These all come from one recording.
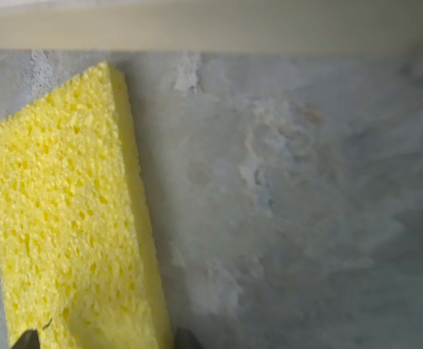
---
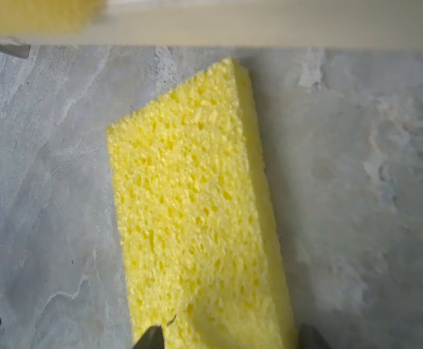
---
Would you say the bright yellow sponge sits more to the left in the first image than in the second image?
Yes
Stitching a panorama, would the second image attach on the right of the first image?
No
